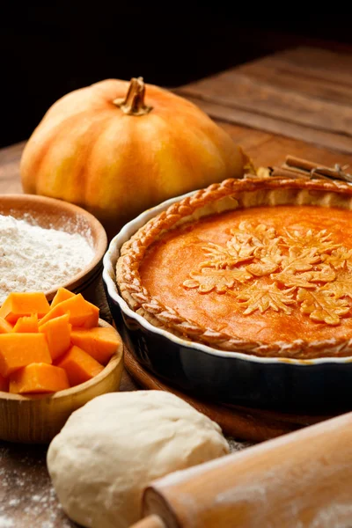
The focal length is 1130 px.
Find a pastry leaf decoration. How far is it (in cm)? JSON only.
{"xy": [216, 279], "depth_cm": 90.2}
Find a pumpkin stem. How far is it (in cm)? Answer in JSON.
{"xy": [134, 99], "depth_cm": 107.4}
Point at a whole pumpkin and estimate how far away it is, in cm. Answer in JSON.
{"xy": [126, 150], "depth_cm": 104.0}
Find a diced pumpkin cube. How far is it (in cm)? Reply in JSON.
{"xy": [38, 379], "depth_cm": 77.9}
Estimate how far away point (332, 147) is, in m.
1.254
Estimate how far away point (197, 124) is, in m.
1.092
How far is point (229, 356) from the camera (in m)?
0.799
